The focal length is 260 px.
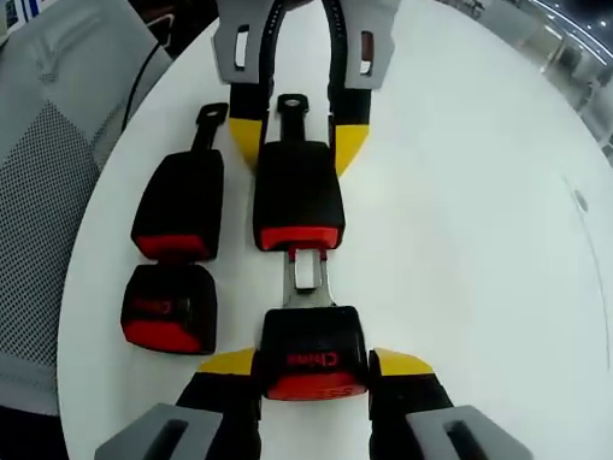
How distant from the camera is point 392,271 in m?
0.160

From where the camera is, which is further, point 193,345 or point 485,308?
point 485,308

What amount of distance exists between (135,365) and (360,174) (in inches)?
8.34

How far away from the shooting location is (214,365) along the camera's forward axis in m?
0.086

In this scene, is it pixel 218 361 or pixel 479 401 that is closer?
pixel 218 361

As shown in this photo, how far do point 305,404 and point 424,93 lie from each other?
0.348 metres

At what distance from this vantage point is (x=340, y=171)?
17.0 cm

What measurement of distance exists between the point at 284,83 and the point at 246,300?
0.235 meters

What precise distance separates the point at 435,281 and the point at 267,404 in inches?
5.24

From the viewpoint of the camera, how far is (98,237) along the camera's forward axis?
0.152 metres

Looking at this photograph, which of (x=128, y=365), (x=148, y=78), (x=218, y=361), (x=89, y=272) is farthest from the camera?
(x=148, y=78)

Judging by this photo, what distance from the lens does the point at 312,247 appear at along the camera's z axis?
0.151 m

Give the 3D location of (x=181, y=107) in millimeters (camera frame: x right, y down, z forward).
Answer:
(-133, -133, 228)

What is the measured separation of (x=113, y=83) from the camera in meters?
0.215

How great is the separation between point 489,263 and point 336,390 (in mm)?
159

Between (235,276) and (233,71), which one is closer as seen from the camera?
(233,71)

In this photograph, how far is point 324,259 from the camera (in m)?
0.155

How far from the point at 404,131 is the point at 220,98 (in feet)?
0.626

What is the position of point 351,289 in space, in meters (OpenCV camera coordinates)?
(0.027, 0.036, 0.152)

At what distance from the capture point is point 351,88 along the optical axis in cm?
12.9

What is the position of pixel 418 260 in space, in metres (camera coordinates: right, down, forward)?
(0.078, 0.020, 0.165)

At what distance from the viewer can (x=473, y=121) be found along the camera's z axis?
10.22 inches

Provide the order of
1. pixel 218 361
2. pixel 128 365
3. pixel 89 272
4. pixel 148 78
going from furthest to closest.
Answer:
pixel 148 78, pixel 89 272, pixel 128 365, pixel 218 361
